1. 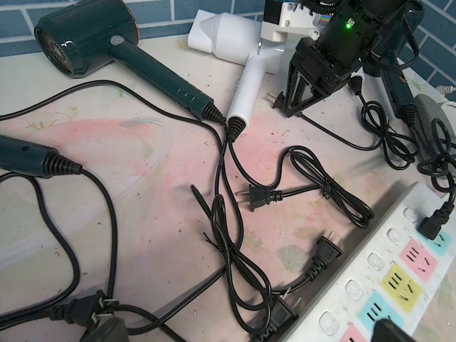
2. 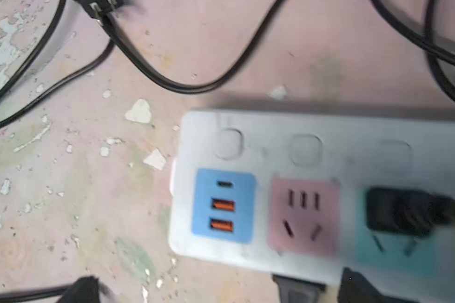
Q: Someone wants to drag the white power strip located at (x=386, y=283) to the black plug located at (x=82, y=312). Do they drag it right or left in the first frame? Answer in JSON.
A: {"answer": "left"}
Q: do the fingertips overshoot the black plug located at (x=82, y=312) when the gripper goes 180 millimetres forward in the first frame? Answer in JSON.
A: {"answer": true}
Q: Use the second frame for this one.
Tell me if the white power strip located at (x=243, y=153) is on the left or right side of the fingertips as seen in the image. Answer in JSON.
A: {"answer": "right"}
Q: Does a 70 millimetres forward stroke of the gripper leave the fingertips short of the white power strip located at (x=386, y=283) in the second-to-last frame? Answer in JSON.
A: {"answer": true}
